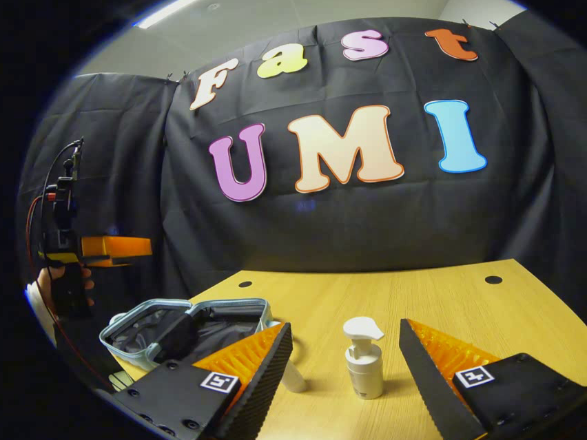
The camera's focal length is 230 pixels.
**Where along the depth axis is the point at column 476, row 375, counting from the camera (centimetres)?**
4.3 cm

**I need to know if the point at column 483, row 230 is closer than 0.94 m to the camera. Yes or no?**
yes

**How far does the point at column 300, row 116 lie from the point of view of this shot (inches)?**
30.1 in

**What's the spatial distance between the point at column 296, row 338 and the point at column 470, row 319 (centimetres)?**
41.0 cm

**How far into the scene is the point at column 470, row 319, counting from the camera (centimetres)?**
32.1 cm

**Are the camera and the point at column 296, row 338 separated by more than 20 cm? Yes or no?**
yes

